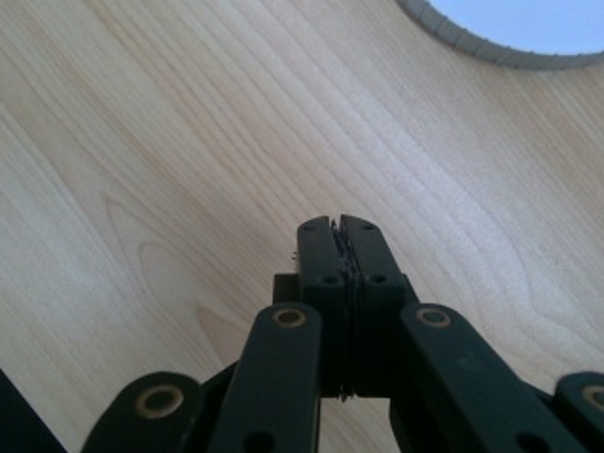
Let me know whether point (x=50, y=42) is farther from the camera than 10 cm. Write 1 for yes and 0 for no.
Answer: 1
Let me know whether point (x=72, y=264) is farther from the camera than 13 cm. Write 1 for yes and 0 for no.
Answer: 1
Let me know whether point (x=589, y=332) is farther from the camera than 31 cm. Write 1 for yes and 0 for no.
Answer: 0
